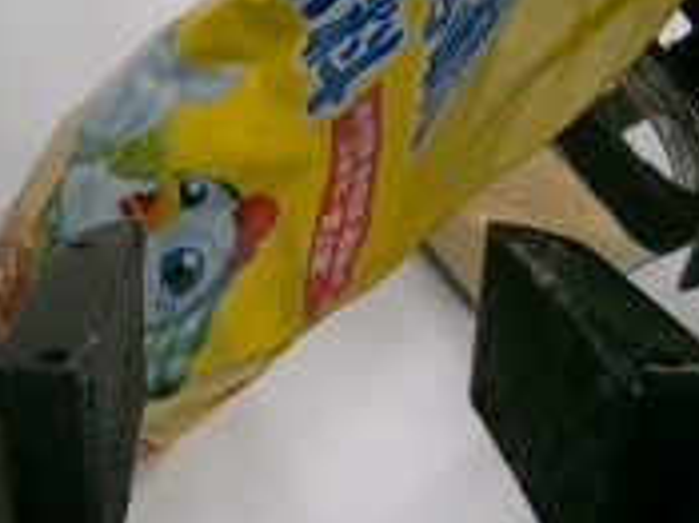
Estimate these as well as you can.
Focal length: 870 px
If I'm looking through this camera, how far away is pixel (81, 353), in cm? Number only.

7.4

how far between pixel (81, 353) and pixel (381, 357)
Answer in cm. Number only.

21.5

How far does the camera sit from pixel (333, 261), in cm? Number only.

13.1

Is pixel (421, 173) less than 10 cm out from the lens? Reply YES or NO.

NO

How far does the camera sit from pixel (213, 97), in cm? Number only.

15.6

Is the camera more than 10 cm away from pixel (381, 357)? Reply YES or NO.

YES

